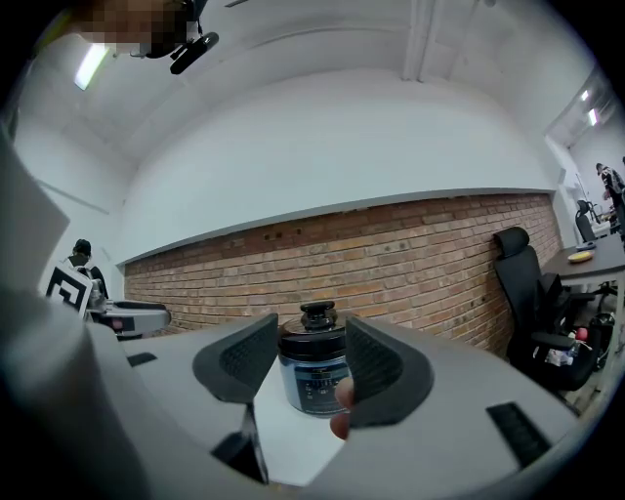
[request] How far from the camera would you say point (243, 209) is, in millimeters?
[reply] From the viewpoint of this photo, point (243, 209) is 734 mm away.
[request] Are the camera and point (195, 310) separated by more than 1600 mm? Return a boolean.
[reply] false
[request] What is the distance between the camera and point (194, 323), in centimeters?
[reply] Point (194, 323) appears at a camera distance of 79.6 cm.
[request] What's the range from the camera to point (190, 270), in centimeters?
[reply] From the lens, point (190, 270) is about 89.3 cm away.
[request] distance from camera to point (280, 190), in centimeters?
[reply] Point (280, 190) has a depth from the camera of 71.6 cm.
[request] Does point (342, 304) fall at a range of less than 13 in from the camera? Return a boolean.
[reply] false
